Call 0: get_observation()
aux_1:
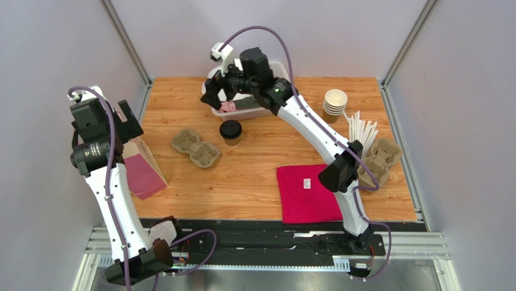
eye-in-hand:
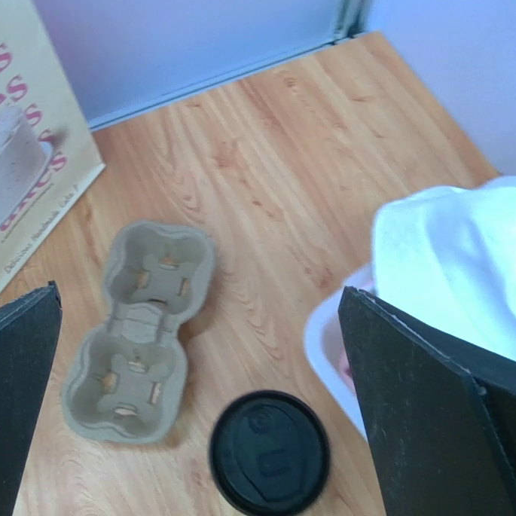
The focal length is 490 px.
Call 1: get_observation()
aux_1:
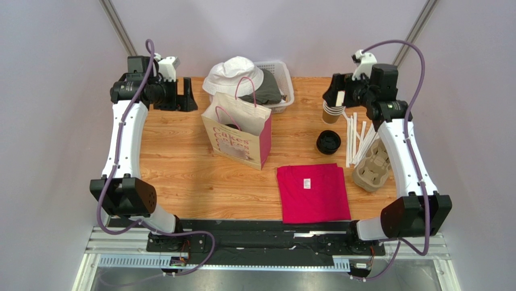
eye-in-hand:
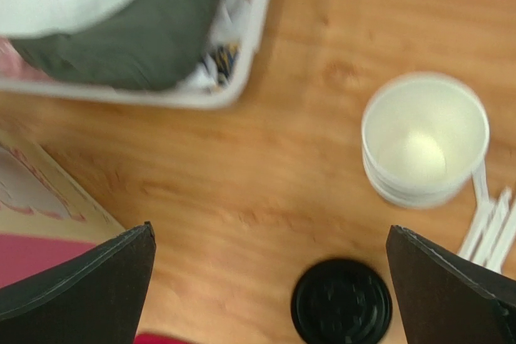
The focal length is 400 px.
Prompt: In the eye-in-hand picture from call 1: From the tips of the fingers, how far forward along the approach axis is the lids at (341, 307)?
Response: 0.070 m more.

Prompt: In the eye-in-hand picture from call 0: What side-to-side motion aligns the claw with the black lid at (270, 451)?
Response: 0.050 m right, more or less.

